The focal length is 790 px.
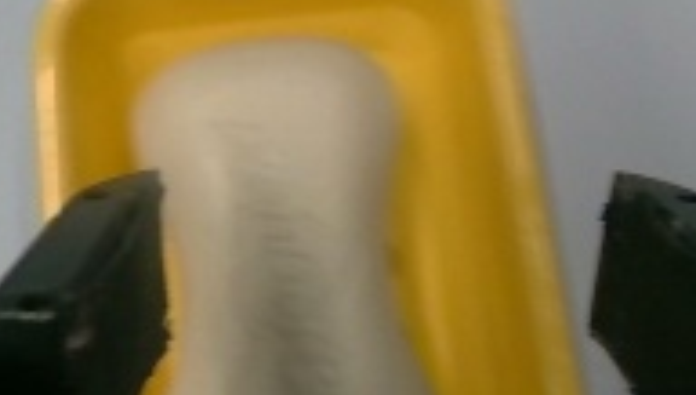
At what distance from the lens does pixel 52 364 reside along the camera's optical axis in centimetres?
6.9

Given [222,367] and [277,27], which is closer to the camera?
[222,367]

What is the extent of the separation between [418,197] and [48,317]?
0.112 m

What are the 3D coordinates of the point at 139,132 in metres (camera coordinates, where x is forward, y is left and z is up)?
(0.151, 0.041, 0.013)

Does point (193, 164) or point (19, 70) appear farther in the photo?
point (19, 70)

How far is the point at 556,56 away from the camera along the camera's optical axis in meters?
0.192

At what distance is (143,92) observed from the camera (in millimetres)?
151

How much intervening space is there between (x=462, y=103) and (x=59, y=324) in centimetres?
11.1

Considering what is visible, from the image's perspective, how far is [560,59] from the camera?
192 millimetres

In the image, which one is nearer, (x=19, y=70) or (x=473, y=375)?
(x=473, y=375)

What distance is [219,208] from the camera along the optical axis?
13.7 cm

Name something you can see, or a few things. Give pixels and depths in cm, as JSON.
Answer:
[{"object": "bar", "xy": [288, 346], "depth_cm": 13.2}]

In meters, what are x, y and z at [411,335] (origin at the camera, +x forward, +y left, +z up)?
(0.165, -0.013, -0.029)

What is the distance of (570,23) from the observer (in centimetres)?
19.4

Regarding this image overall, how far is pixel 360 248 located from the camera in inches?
5.45

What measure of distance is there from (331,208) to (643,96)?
0.309 feet

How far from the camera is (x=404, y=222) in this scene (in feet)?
0.560
